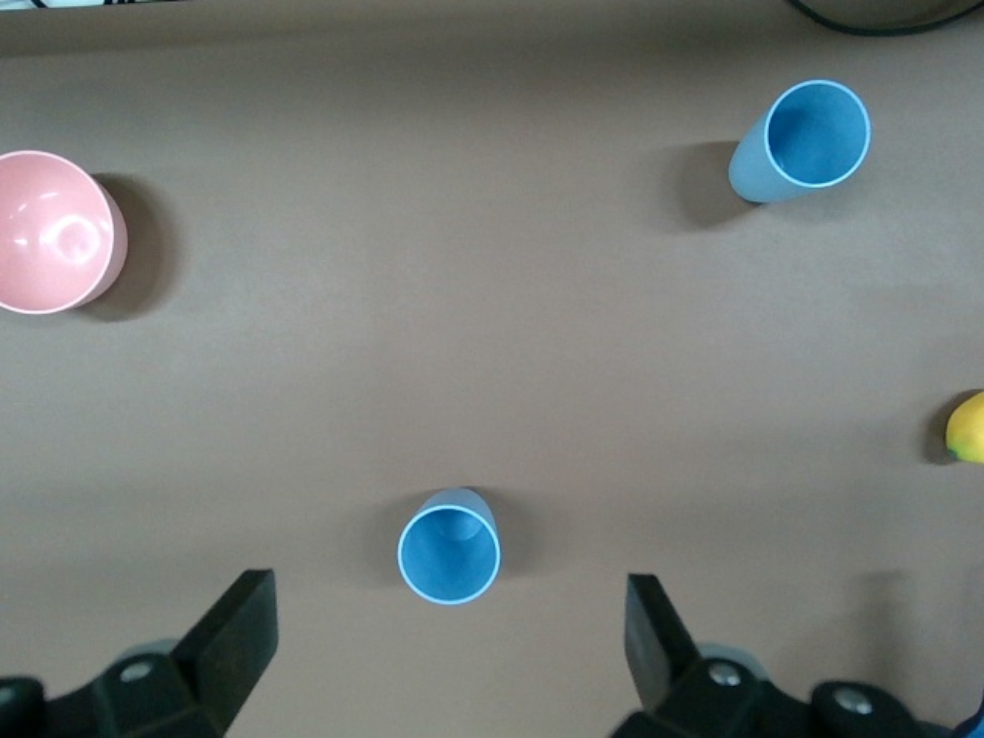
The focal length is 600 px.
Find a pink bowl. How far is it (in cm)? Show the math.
Location: (54, 231)
Edges: (63, 159), (63, 309)
Size in pixels = 309 − 159 = 150 px
True size ≈ 13.0 cm
Distance from the camera = focal length × true size ÷ size in pixels = 600 × 13.0 ÷ 150 = 52.0 cm
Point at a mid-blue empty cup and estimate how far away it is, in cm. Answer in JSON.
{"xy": [451, 552], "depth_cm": 53.6}
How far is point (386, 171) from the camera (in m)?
0.541
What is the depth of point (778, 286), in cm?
54.4
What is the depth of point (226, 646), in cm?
12.2
